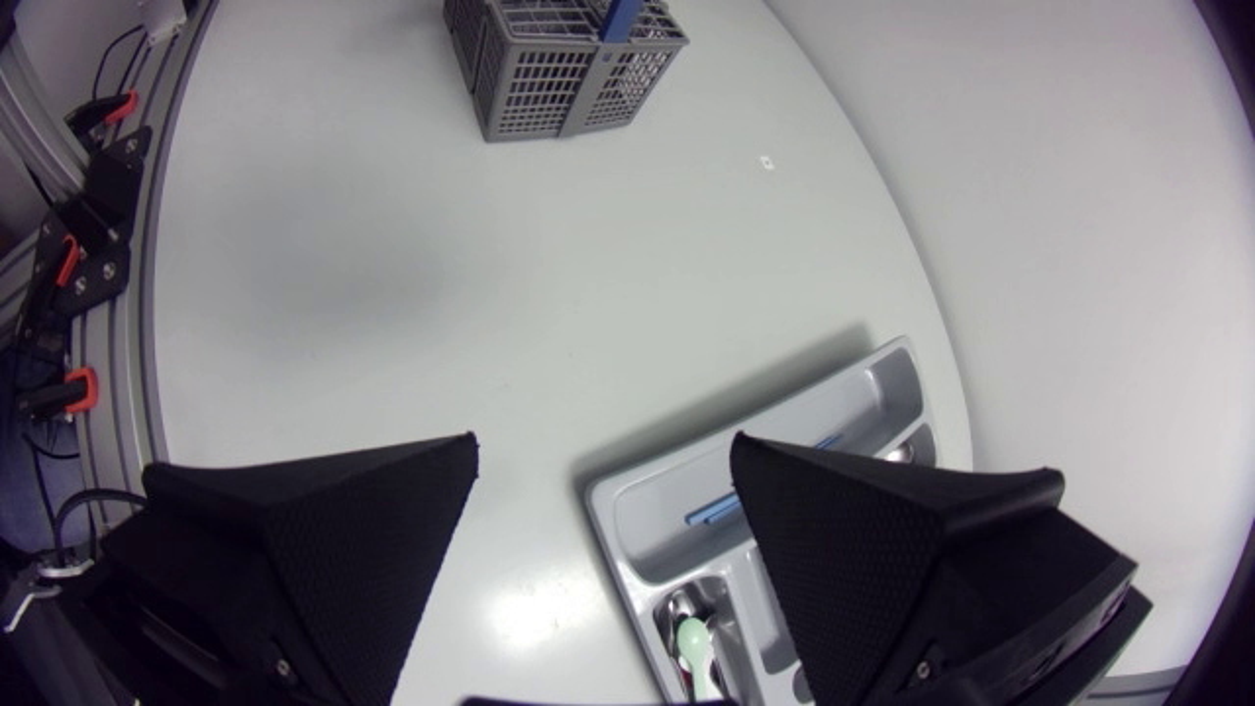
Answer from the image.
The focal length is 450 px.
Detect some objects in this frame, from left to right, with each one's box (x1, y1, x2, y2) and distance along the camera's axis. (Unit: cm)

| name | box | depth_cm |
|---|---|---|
| gray plastic cutlery basket | [443, 0, 688, 141] | 27.7 |
| gray cutlery tray | [586, 337, 935, 706] | 42.3 |
| metal spoon | [665, 588, 698, 659] | 28.0 |
| light green spoon | [677, 618, 722, 702] | 26.1 |

